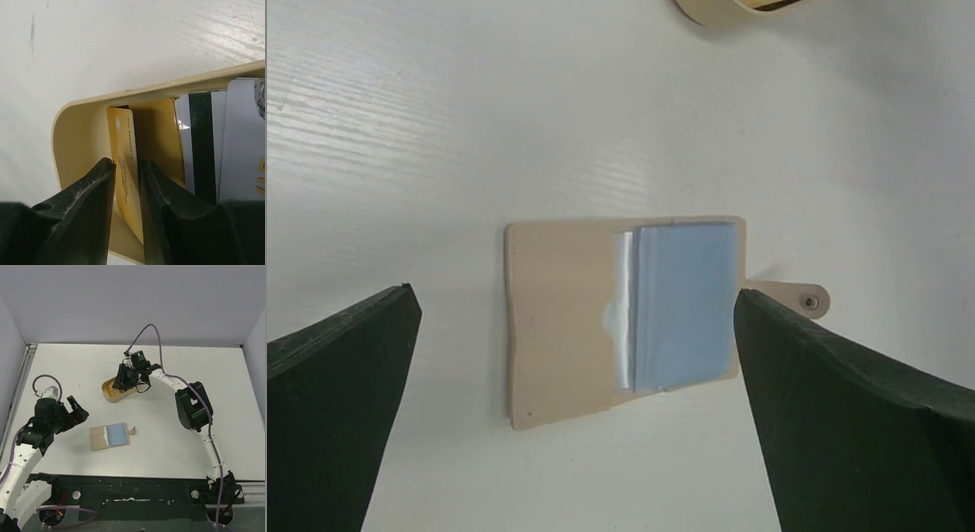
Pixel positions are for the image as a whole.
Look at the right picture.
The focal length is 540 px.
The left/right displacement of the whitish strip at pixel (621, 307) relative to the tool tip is 1.9 cm to the right.
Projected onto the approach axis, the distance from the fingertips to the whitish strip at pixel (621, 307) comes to 8.0 cm.
